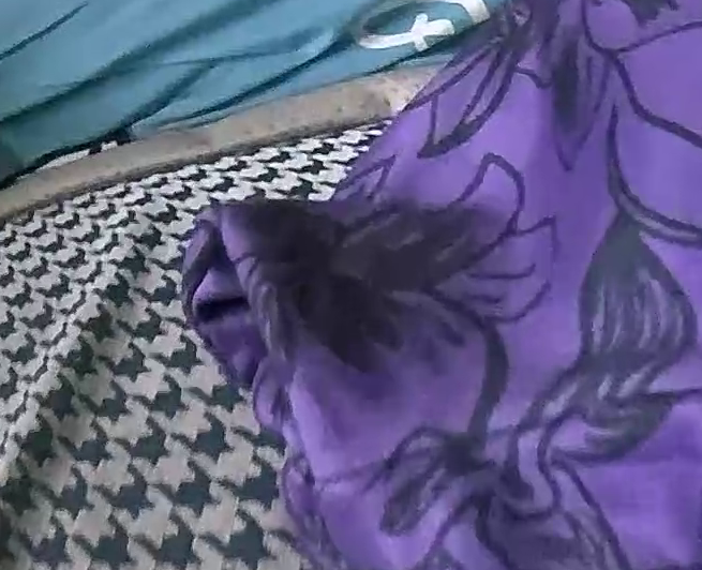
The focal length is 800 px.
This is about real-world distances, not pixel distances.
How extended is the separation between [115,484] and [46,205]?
0.909 feet

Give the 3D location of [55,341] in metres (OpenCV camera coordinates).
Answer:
(-0.133, 0.018, 0.341)

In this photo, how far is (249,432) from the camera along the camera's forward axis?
0.261m

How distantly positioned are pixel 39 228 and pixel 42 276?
0.065 metres

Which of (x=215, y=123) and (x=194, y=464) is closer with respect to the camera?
(x=194, y=464)

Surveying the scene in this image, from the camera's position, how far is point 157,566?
225mm

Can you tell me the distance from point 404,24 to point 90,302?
232 millimetres

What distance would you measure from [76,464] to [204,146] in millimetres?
241

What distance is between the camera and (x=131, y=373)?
31.0cm

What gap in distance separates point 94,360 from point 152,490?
0.084 meters

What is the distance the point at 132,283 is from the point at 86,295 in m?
0.024

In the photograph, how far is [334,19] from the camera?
455mm

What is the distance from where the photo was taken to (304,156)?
1.378 feet

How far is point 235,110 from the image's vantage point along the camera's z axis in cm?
48.3

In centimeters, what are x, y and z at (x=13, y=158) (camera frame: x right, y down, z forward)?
(-24.1, -10.0, 52.6)

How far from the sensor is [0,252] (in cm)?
44.7

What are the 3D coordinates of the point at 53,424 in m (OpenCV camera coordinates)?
(-0.116, 0.046, 0.289)

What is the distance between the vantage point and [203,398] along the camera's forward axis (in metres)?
0.284

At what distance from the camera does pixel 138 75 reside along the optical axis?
493mm
